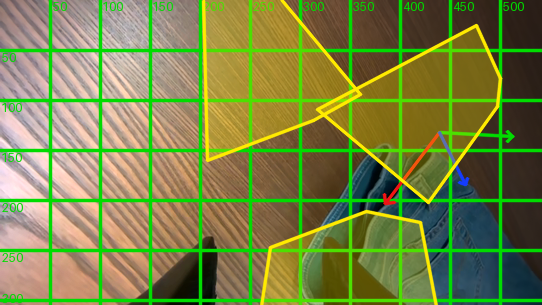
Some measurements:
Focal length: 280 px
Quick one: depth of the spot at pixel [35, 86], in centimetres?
17.7 centimeters
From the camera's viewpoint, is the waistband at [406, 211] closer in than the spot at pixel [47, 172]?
no
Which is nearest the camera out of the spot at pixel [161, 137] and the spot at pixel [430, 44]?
the spot at pixel [161, 137]
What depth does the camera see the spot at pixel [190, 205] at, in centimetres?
22.0 centimeters
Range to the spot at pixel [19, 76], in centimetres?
17.4 centimeters
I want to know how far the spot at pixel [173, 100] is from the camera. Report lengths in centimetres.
20.8 centimeters
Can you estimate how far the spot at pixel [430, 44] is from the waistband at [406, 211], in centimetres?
18.3 centimeters
